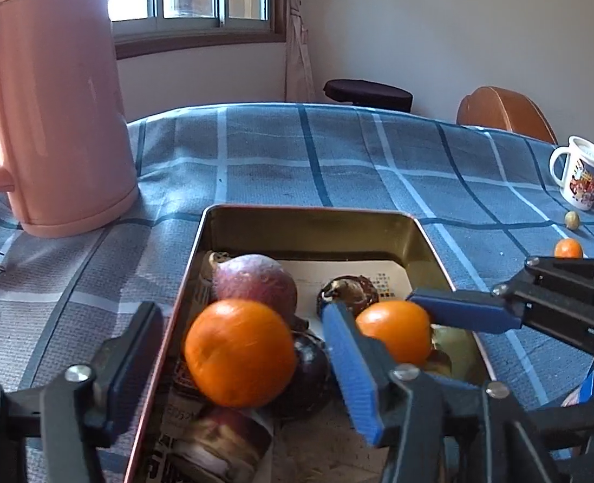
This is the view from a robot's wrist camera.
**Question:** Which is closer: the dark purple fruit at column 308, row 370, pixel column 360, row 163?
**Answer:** The dark purple fruit at column 308, row 370

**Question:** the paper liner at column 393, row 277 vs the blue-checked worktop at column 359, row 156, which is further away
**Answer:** The blue-checked worktop

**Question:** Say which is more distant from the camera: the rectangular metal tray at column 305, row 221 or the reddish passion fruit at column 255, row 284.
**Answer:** The rectangular metal tray

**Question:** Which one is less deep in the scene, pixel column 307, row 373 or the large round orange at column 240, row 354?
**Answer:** The large round orange at column 240, row 354

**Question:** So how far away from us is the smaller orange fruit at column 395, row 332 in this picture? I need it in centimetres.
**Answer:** 13.8 cm

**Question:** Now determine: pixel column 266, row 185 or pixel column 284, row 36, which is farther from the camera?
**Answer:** Pixel column 284, row 36

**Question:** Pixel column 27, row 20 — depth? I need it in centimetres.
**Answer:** 14.2 cm

